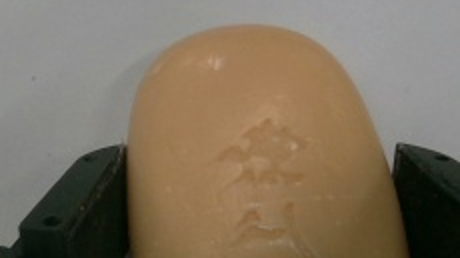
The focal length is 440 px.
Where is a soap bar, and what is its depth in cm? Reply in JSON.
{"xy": [271, 245], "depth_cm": 7.3}
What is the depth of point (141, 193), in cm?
8.3
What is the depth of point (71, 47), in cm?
12.4
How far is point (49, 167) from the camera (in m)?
0.112
